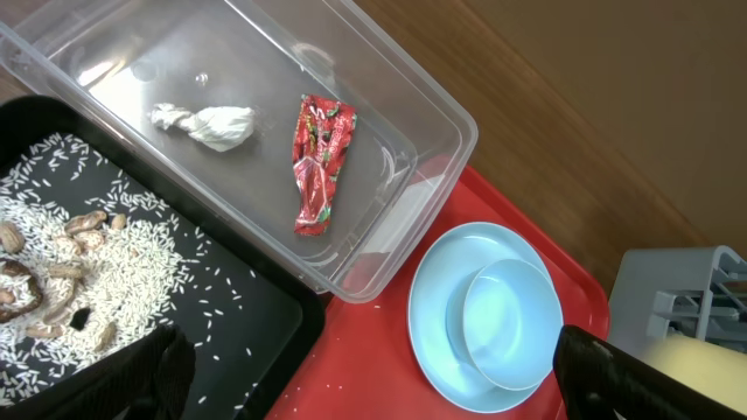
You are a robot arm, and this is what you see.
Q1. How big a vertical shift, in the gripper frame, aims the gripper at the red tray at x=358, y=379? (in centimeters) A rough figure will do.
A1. down 21

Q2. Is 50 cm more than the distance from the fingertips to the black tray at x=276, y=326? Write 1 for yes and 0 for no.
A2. 1

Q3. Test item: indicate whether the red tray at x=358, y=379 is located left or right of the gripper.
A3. left

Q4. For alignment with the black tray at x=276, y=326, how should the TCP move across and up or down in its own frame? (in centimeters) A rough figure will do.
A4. left 8 and down 16

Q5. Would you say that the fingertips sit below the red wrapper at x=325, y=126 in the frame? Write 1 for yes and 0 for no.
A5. 1

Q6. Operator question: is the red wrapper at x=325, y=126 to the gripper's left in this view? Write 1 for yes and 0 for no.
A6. 1

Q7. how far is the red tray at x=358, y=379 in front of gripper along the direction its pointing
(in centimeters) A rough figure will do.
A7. 16

